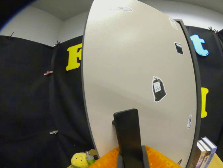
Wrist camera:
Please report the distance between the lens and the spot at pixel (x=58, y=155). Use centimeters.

approx. 81.6 centimeters

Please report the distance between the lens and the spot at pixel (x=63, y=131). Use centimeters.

approx. 93.8 centimeters

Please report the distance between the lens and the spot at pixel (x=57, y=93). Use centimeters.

approx. 101.0 centimeters

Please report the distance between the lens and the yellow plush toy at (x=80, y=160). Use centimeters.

approx. 55.6 centimeters

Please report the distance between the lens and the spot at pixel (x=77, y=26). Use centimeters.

approx. 119.7 centimeters

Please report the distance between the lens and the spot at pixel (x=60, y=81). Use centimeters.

approx. 101.9 centimeters

